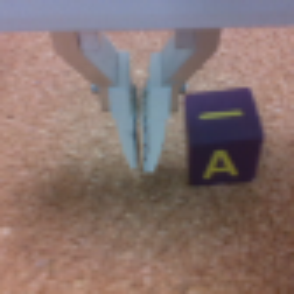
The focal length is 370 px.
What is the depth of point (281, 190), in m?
0.19
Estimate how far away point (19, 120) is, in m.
0.24
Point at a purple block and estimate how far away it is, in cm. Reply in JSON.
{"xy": [225, 134], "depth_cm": 17.0}
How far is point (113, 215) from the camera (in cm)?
18.8
